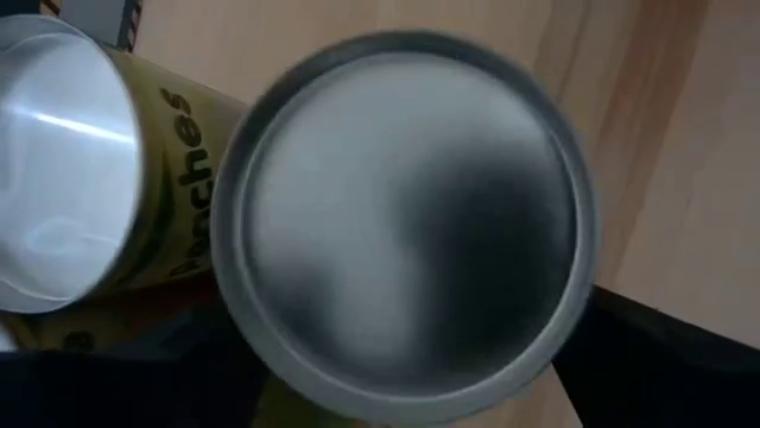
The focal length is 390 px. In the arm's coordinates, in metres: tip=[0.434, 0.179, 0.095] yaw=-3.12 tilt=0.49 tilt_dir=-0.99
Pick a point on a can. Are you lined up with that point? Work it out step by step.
Can: pixel (405, 219)
Going straight down, the gripper lands at: (418, 285)
Error right in the image: about 0.006 m, after correcting for the viewing angle (in raw pixels, the point is left of the landing spot)
Error up in the image: about 0.016 m
Image right, in the arm's axes = (cos(yaw), sin(yaw)) = (cos(-3.12), sin(-3.12)) = (-1.000, -0.022)
Image up, in the arm's axes = (-sin(yaw), cos(yaw)) = (0.022, -1.000)
Move = error right * image right + error up * image up = 0.006 * (-1.000, -0.022) + 0.016 * (0.022, -1.000) = (-0.006, -0.016) m
New position = tip + move = (0.434, 0.179) + (-0.006, -0.016) = (0.428, 0.163) m
Distance to move = sqrt((-0.006)^2 + (-0.016)^2) = 0.017 m
Lined up (within 0.02 m)? 0.017 < 0.02, so yes
